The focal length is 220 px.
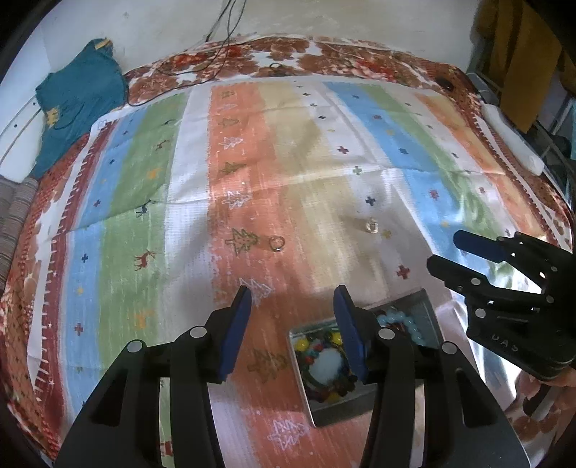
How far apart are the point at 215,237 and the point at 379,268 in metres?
0.21

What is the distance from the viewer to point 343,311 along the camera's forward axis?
0.10 meters

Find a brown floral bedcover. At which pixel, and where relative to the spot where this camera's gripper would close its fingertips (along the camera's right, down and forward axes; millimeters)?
(288,61), offset (-12, -613, 427)

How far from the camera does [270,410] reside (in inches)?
6.74

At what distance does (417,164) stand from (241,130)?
34.2 centimetres

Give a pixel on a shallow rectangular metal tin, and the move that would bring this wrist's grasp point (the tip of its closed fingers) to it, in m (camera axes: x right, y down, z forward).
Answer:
[302,388], offset (0.008, 0.079, 0.008)

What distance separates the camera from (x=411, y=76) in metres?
0.60

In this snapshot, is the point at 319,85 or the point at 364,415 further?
the point at 319,85

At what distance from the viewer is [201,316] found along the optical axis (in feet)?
0.70

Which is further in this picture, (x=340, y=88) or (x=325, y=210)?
(x=340, y=88)

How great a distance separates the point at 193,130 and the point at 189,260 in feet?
0.90

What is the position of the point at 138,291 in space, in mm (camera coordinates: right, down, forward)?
(-191, 67, 221)

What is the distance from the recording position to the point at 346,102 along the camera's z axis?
0.46 meters

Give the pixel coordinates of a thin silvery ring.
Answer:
(277, 242)

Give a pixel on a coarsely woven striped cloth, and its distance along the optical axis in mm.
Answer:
(324, 172), 326 mm

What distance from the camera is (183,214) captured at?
0.28m

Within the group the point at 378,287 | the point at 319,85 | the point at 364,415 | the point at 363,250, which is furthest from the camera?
the point at 319,85

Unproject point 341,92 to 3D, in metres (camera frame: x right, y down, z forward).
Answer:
(0.133, -0.384, 0.486)

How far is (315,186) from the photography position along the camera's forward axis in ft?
1.03

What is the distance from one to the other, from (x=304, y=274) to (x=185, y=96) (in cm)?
52.7

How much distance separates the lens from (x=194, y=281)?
0.23m
